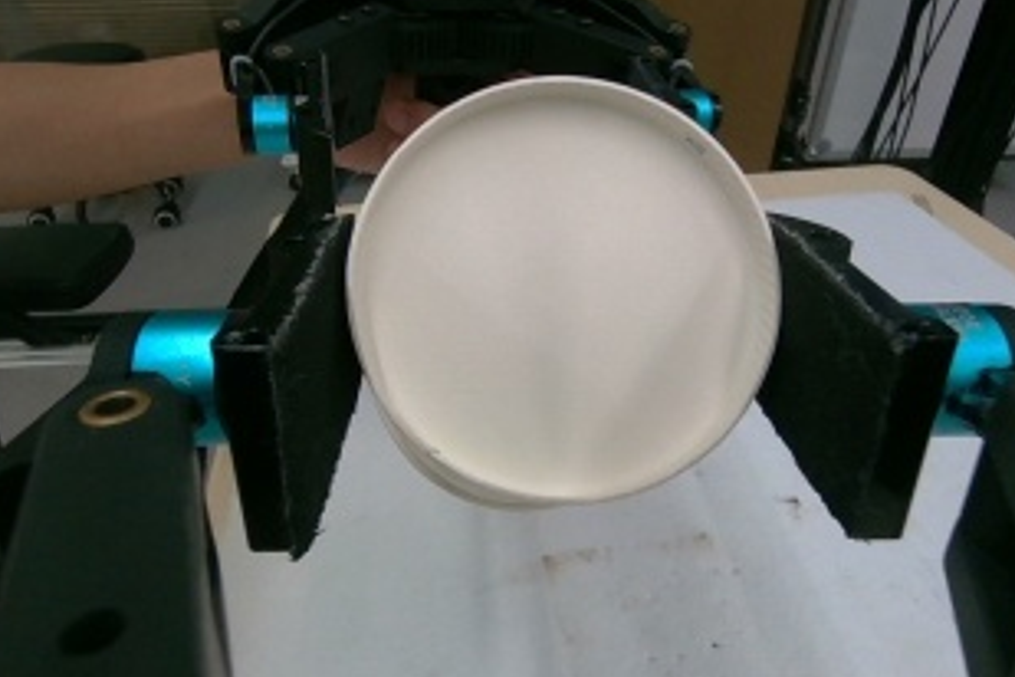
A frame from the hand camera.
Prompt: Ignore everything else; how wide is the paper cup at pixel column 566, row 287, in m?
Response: I'd put it at 0.055 m.

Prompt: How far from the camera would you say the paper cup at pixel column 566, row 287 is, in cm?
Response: About 9.6 cm from the camera.

